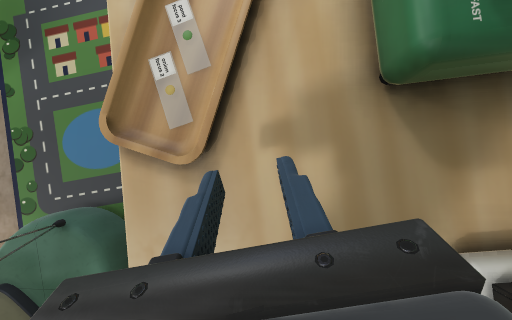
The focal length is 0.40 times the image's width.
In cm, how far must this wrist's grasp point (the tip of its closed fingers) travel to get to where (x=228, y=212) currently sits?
7.6

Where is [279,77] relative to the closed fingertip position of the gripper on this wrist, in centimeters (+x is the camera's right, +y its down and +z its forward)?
(2.7, -9.2, 6.0)

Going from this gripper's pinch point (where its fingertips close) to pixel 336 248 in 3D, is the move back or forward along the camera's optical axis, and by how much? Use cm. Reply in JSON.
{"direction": "back", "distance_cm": 9.5}

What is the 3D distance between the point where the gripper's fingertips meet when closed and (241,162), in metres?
0.062

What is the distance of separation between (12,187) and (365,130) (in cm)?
156.1

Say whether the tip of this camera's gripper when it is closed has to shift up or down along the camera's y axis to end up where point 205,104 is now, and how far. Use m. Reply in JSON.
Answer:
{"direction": "up", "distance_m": 0.065}

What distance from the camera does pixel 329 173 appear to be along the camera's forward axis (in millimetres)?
206

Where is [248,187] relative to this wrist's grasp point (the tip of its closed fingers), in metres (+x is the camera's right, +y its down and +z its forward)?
(-0.003, 0.016, 0.059)

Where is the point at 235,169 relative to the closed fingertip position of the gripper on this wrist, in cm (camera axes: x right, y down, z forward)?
(-1.6, -0.2, 6.1)

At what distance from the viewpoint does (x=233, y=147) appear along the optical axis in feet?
0.700

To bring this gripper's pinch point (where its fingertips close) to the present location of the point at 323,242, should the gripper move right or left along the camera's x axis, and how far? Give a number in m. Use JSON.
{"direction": "right", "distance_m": 0.023}

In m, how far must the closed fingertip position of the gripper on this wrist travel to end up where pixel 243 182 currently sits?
0.061

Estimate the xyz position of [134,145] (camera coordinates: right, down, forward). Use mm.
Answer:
(-115, -14, 204)

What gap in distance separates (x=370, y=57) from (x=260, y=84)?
108 mm

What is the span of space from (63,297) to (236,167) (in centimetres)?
15.8

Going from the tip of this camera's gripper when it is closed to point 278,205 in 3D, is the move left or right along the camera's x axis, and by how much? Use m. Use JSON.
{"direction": "right", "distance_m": 0.026}

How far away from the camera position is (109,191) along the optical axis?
1.017m

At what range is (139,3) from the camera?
8.17 inches

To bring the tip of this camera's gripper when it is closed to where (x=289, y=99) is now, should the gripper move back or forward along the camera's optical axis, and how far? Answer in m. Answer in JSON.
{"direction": "forward", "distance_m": 0.059}

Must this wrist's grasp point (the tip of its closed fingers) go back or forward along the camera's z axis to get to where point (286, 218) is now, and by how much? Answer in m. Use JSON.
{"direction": "forward", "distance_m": 0.056}
